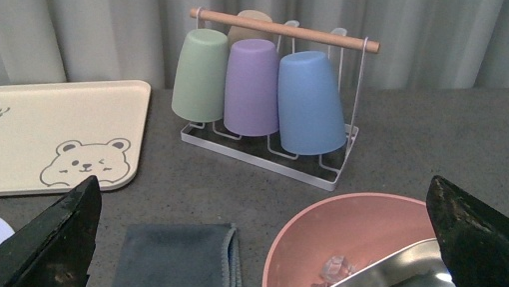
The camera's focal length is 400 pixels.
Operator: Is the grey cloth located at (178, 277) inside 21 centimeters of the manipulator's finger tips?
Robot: no
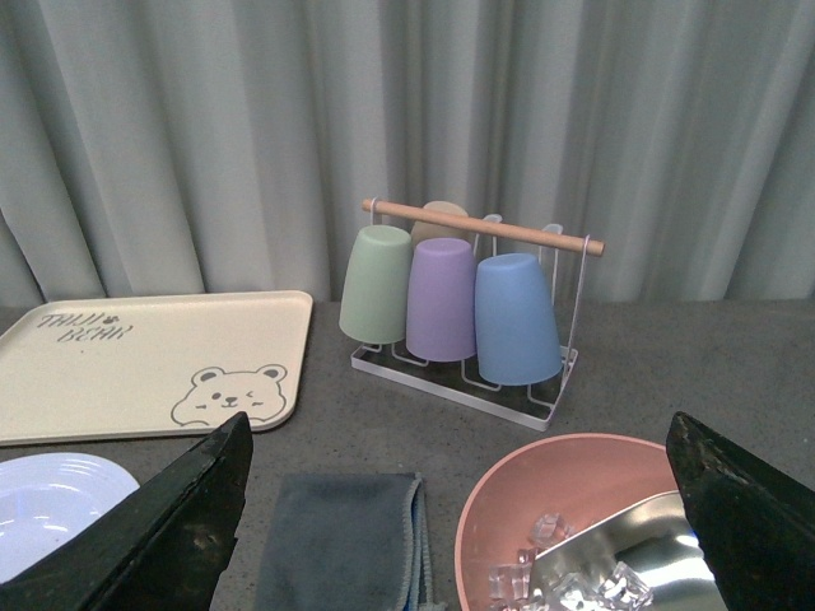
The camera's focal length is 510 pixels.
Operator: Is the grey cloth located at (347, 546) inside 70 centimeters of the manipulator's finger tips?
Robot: yes
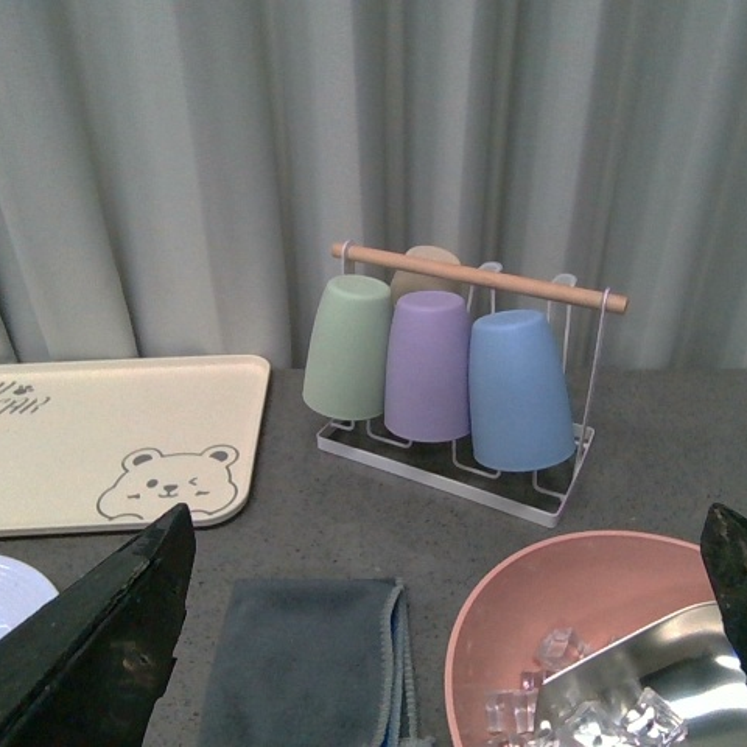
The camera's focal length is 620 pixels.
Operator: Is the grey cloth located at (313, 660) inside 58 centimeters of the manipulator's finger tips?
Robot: yes
